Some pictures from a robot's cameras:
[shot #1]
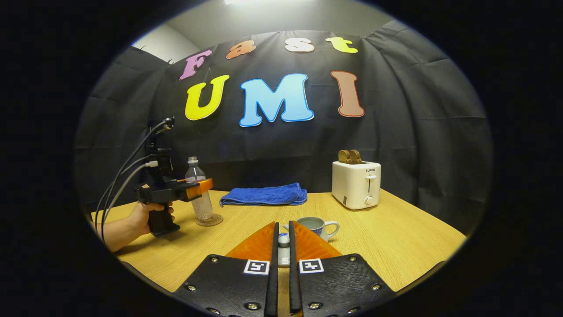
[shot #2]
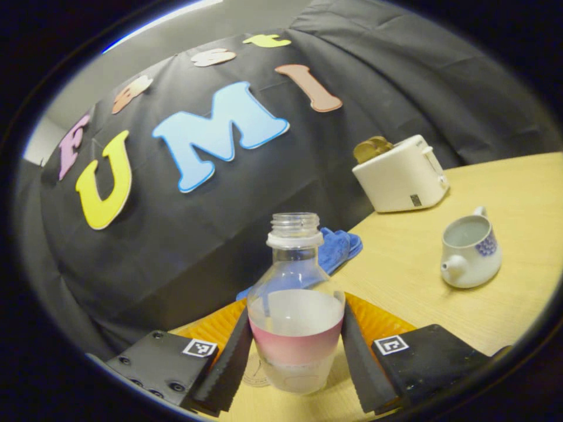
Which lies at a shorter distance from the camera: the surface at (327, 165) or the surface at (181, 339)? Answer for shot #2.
The surface at (181, 339)
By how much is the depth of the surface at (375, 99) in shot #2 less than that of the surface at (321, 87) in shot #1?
11.2 centimeters
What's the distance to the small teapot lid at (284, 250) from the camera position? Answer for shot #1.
8.9 centimeters
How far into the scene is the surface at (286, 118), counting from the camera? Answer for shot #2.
48.2 centimeters
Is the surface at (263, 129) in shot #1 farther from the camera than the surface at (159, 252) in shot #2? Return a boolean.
True
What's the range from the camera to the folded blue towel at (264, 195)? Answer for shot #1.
54.2 centimeters
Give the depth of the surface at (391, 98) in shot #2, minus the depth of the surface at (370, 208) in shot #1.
6.7 centimeters
